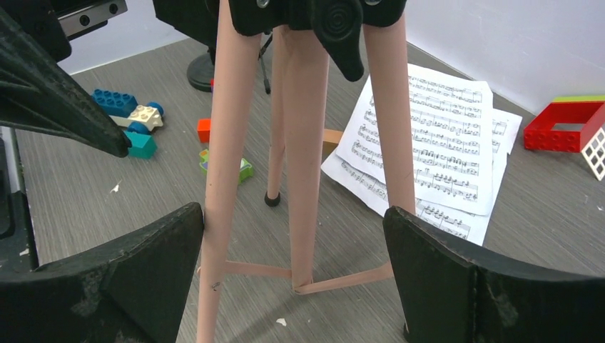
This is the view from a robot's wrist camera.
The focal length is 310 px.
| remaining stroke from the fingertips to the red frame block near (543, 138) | 22.6 centimetres |
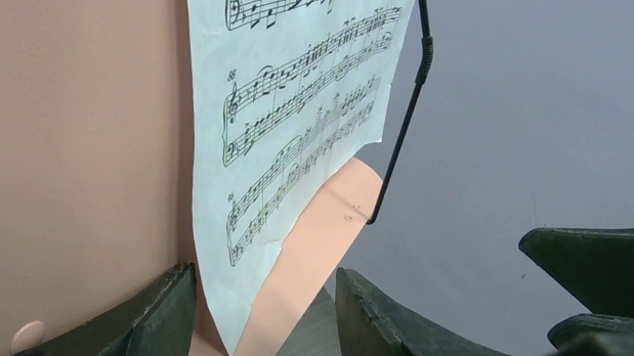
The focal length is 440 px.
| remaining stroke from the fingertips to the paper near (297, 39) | 5.9 centimetres |
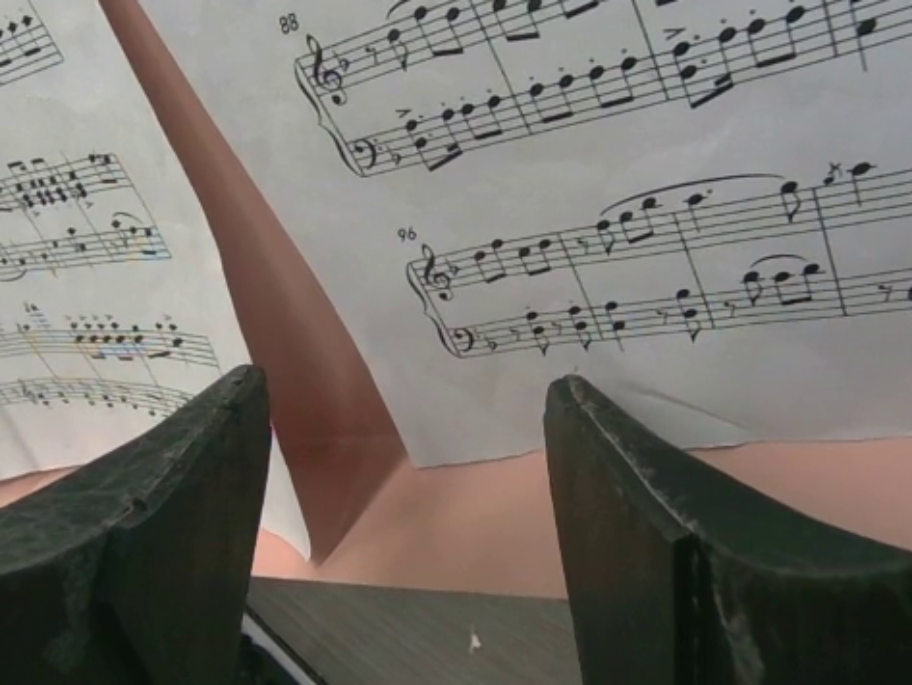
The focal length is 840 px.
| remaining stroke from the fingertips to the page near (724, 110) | 0.7 centimetres |
